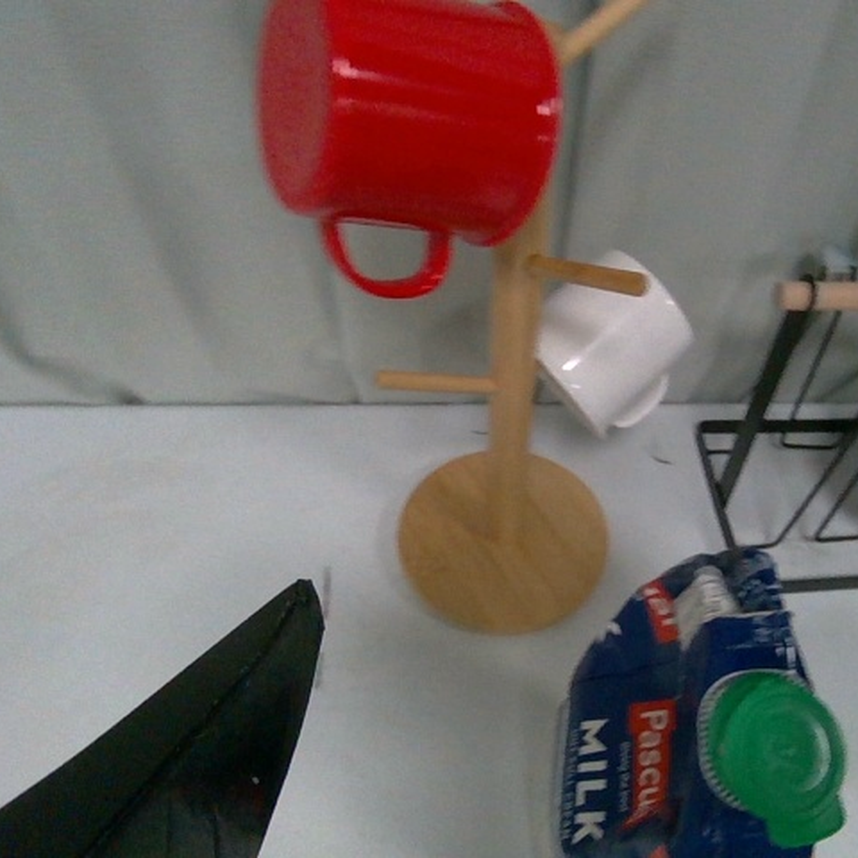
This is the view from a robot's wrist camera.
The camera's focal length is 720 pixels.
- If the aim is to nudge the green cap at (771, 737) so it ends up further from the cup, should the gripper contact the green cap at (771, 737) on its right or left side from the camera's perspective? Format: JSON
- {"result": "left"}
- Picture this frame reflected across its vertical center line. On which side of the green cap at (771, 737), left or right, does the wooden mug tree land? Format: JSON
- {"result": "right"}
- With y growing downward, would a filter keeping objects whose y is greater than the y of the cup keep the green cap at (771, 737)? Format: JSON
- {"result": "yes"}
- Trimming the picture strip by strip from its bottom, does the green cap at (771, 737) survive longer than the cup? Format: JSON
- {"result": "no"}
